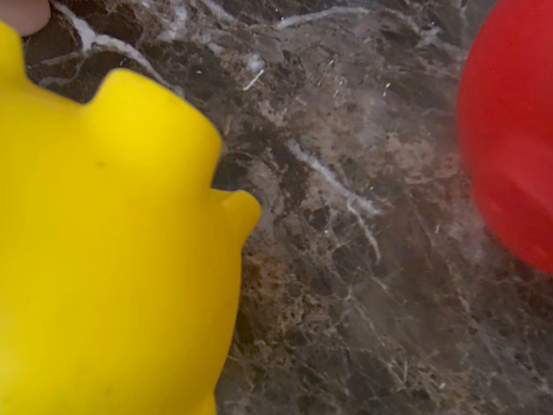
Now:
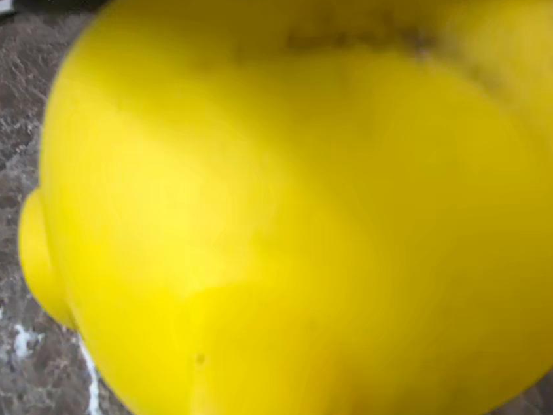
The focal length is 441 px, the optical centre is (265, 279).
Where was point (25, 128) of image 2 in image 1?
out of view
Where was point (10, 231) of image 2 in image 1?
out of view
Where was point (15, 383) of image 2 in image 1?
out of view
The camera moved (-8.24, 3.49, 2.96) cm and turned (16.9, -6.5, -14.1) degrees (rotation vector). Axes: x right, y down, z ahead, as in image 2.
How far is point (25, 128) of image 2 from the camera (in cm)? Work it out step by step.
Match in image 1: out of view, so can't triangulate
Depth ~ 21.4 cm
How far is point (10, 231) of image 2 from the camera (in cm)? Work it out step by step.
Match in image 1: out of view, so can't triangulate
Depth ~ 18.0 cm
